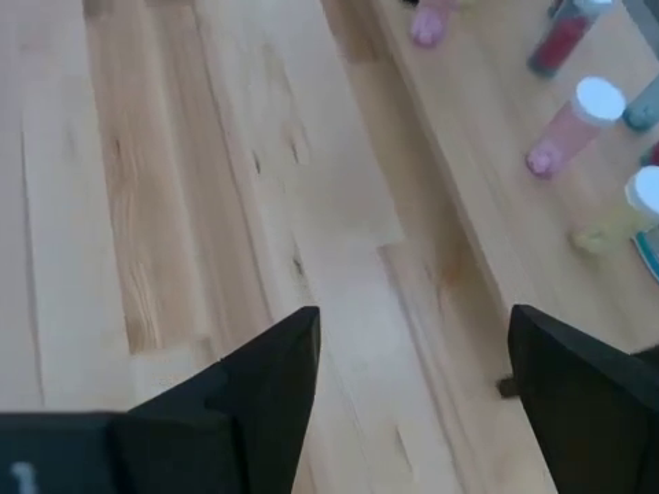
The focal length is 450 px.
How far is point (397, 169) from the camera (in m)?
0.32
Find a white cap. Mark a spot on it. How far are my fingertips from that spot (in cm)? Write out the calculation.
Where the fingertips would meet: pixel (418, 326), depth ≈ 10.9 cm
White cap: pixel (599, 102), depth ≈ 22.2 cm
Forward = object depth - fingertip depth = 22.2 - 10.9 = 11.3 cm
Right of the fingertips ≈ 10.2 cm
Down from the fingertips ≈ -9.3 cm
Total distance = √(forward² + right² + down²) = √(11.3² + 10.2² + (-9.3)²) = 17.8 cm
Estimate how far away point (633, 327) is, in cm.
24.7
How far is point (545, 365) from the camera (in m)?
0.09
